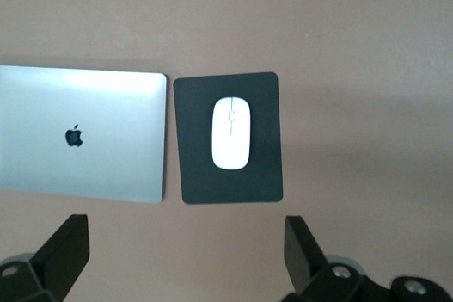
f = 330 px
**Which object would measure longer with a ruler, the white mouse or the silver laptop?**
The silver laptop.

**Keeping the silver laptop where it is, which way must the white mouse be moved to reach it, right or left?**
Left.

